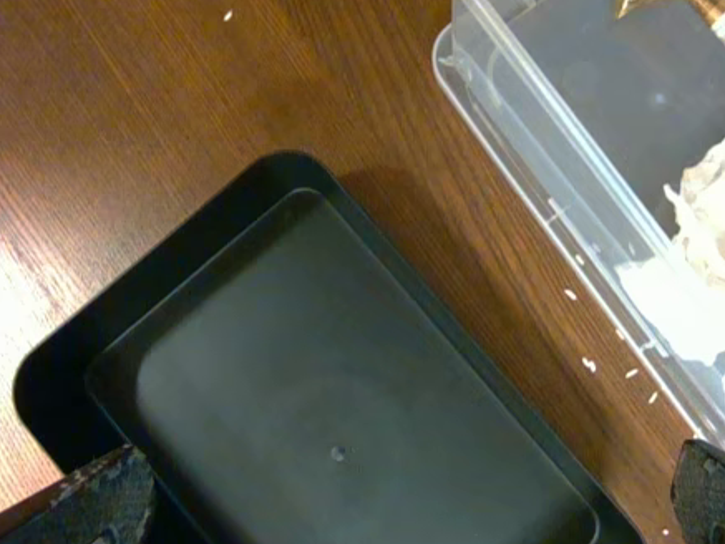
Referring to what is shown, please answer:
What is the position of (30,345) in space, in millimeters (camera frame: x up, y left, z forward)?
(-41, 183, 316)

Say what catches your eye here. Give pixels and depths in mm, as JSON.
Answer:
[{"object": "black rectangular tray", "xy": [334, 395], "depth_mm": 296}]

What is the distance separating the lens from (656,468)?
273mm

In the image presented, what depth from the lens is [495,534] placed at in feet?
0.92

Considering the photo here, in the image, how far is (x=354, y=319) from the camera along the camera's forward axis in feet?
0.98

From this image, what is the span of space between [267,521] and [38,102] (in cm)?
27.1

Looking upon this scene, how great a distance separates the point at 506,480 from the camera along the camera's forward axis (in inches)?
11.06

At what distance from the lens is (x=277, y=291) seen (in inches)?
11.96

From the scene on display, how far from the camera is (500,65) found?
0.22m

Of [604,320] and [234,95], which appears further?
[234,95]

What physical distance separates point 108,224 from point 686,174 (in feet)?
1.04

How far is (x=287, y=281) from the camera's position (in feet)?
1.00

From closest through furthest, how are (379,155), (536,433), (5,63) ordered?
(536,433)
(379,155)
(5,63)

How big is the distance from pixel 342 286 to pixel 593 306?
0.453ft

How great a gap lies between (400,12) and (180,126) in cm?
14.2

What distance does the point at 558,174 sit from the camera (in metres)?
0.27

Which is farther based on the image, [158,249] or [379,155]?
[379,155]

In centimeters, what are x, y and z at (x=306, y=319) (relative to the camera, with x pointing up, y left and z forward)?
(-2.6, 3.0, 30.1)
